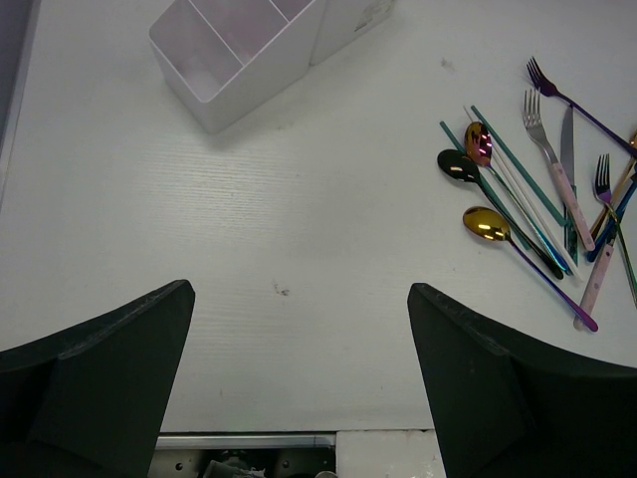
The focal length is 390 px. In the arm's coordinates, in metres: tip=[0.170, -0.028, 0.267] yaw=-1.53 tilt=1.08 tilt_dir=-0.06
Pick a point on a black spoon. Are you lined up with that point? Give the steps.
Black spoon: pixel (458, 166)
Spot straight below the gripper: (265, 308)
Error right in the image ≈ 0.218 m
Error up in the image ≈ 0.164 m
Image right, in the arm's axes = (cos(yaw), sin(yaw)) = (cos(-1.53), sin(-1.53)) = (0.041, -0.999)
Image up, in the arm's axes = (-sin(yaw), cos(yaw)) = (0.999, 0.041)
Move = error right * image right + error up * image up = 0.218 * (0.041, -0.999) + 0.164 * (0.999, 0.041) = (0.173, -0.211) m
Goal = tip + move = (0.170, -0.028) + (0.173, -0.211) = (0.343, -0.239) m
Distance to move = sqrt(0.173^2 + (-0.211)^2) = 0.273 m
Lined up (within 0.02 m)? 0.273 >= 0.02, so no
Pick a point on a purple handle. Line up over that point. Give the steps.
Purple handle: pixel (553, 284)
Spot straight below the gripper: (265, 308)
Error right in the image ≈ 0.335 m
Error up in the image ≈ 0.029 m
Image right, in the arm's axes = (cos(yaw), sin(yaw)) = (cos(-1.53), sin(-1.53)) = (0.041, -0.999)
Image up, in the arm's axes = (-sin(yaw), cos(yaw)) = (0.999, 0.041)
Move = error right * image right + error up * image up = 0.335 * (0.041, -0.999) + 0.029 * (0.999, 0.041) = (0.043, -0.333) m
Goal = tip + move = (0.170, -0.028) + (0.043, -0.333) = (0.213, -0.361) m
Distance to move = sqrt(0.043^2 + (-0.333)^2) = 0.336 m
Lined up before the move (within 0.02 m)? 0.336 >= 0.02, so no
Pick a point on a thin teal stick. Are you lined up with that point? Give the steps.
Thin teal stick: pixel (515, 160)
Spot straight below the gripper: (265, 308)
Error right in the image ≈ 0.302 m
Error up in the image ≈ 0.182 m
Image right, in the arm's axes = (cos(yaw), sin(yaw)) = (cos(-1.53), sin(-1.53)) = (0.041, -0.999)
Image up, in the arm's axes = (-sin(yaw), cos(yaw)) = (0.999, 0.041)
Move = error right * image right + error up * image up = 0.302 * (0.041, -0.999) + 0.182 * (0.999, 0.041) = (0.194, -0.294) m
Goal = tip + move = (0.170, -0.028) + (0.194, -0.294) = (0.364, -0.322) m
Distance to move = sqrt(0.194^2 + (-0.294)^2) = 0.352 m
Lined up (within 0.02 m)? 0.352 >= 0.02, so no
